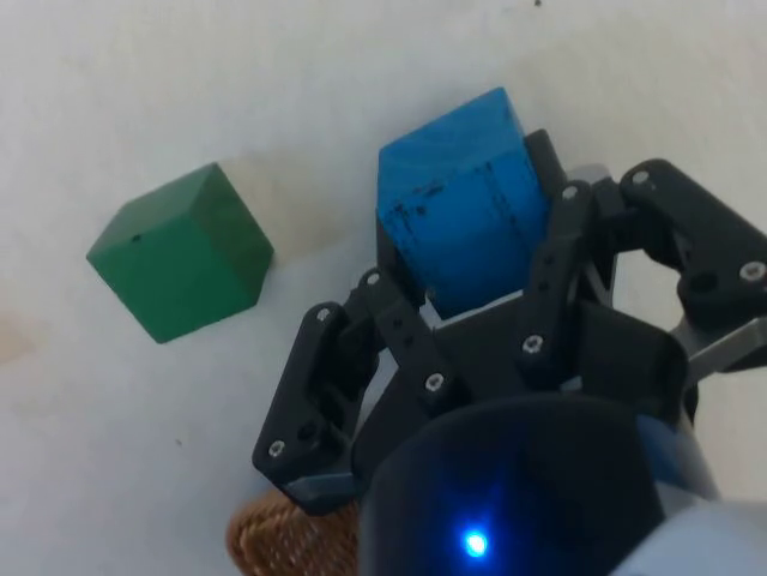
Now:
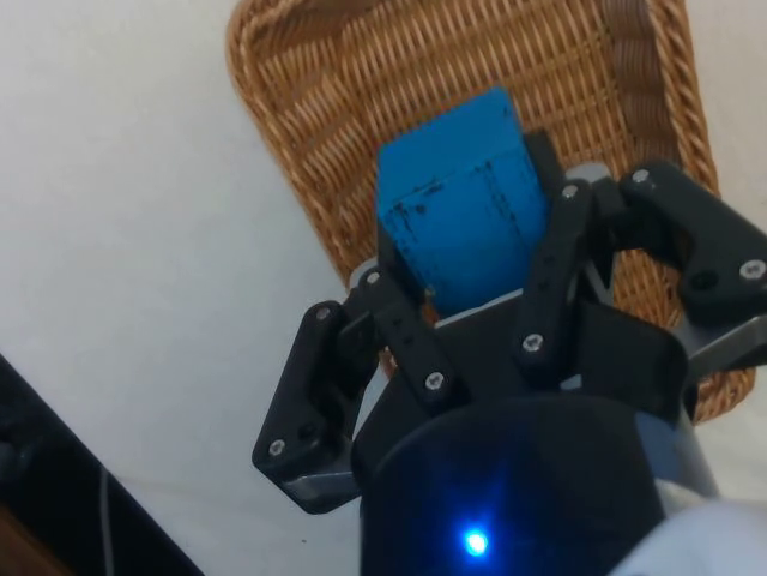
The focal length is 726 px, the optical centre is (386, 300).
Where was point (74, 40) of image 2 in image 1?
[72, 486]
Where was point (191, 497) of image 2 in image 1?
out of view
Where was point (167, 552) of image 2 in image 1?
out of view
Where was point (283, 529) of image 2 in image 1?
out of view
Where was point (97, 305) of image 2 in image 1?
out of view
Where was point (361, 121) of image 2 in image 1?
[346, 535]
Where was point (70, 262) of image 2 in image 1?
out of view
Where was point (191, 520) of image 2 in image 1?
out of view
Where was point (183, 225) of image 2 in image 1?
out of view
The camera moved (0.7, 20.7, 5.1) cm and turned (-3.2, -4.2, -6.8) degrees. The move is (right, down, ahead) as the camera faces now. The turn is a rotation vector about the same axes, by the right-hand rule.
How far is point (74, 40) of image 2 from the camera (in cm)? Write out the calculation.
Same point in image 1: (72, 486)
Lens distortion: small
Without the rotation = (72, 486) rotated by (3.2, 4.2, 6.8) degrees = (120, 405)
Parallax in y = 405 - 40 = 365 px
Pixels from centre = 405 - 300 = 105 px
Depth = (focal length * move down - pixels from centre * move ahead) / parallax = (726 * 20.7 - 105 * 5.1) / 365 = (15028.2 - 535.5) / 365 = 14492.7 / 365 = 39.7 cm
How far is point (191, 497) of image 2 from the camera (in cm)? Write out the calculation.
Same point in image 1: out of view, so can't triangulate
Depth by eye: about 62.1 cm
